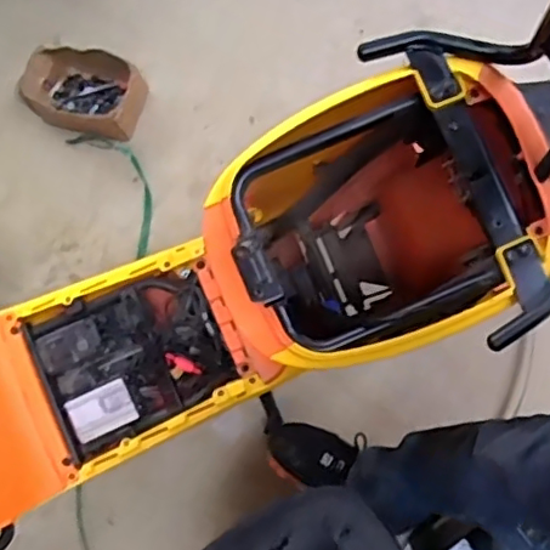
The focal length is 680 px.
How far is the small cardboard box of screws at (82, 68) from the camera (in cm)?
134.2
